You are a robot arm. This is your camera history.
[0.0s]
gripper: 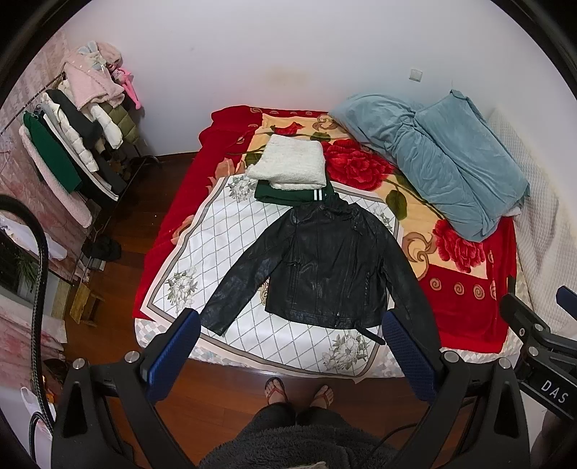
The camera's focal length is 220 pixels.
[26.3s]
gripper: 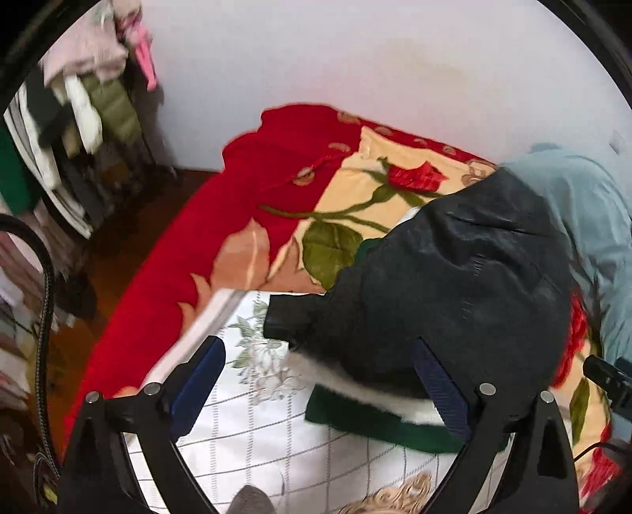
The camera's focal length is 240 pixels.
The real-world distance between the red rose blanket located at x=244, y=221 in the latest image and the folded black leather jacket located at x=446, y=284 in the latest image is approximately 15.2 inches.
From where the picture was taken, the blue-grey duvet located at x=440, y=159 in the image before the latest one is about 33.0 inches away.
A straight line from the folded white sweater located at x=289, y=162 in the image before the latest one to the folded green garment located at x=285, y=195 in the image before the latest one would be 5.3 inches long.
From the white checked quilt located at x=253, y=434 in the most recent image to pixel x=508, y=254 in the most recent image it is 15.5 inches.
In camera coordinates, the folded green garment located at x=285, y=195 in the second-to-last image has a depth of 35.1 inches.
